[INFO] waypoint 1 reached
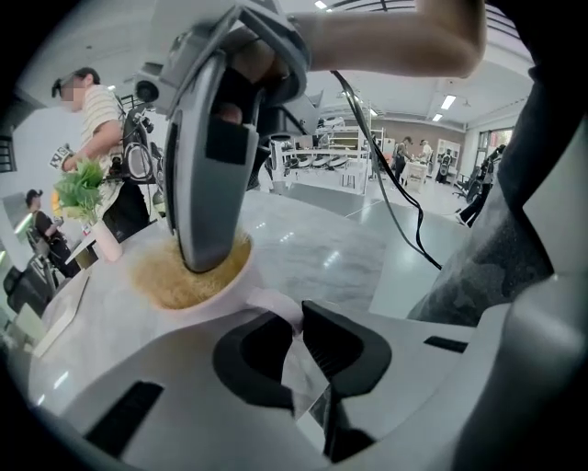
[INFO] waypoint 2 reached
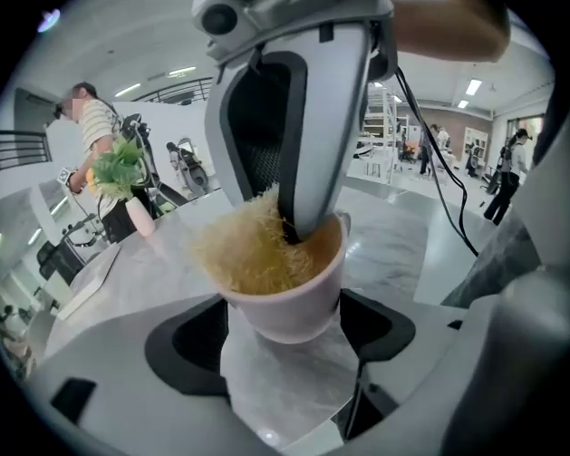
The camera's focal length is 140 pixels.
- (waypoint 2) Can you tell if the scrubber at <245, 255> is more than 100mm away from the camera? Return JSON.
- {"answer": false}
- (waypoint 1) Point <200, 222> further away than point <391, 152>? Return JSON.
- {"answer": false}
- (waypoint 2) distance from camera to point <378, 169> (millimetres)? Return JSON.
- {"answer_mm": 2398}
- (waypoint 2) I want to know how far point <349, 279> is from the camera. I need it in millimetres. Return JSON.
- {"answer_mm": 140}
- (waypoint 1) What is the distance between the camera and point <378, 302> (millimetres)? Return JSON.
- {"answer_mm": 148}
